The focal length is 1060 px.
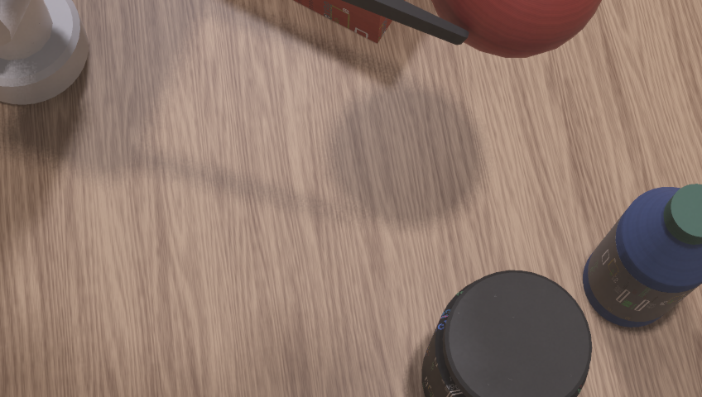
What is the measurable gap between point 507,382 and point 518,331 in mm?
28

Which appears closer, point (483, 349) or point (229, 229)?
point (483, 349)

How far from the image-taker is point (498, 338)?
0.57 metres

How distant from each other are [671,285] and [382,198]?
202 millimetres

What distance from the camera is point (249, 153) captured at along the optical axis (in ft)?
2.35

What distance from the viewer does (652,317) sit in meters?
0.66

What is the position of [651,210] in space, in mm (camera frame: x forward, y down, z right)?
(588, 7, 166)

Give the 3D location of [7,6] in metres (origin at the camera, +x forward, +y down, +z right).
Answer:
(0.619, -0.112, -0.200)

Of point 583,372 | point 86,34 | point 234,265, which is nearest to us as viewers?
point 583,372

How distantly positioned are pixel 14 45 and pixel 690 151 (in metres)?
0.46

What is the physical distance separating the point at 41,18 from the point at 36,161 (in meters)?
0.10

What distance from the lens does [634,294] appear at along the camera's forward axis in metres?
0.62

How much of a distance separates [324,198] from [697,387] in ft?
0.88

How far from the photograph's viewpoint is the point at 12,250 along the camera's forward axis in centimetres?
68.8

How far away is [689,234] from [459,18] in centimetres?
19.1

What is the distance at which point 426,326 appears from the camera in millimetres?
678

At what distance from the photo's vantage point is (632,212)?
601 mm

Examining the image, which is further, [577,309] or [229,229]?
[229,229]

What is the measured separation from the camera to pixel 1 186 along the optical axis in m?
0.70

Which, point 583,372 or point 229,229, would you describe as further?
point 229,229

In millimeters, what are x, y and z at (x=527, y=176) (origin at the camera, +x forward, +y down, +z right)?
(716, -15, 119)

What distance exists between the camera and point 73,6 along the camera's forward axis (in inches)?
28.19

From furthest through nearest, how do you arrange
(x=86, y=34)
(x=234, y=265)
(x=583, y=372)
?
(x=86, y=34)
(x=234, y=265)
(x=583, y=372)
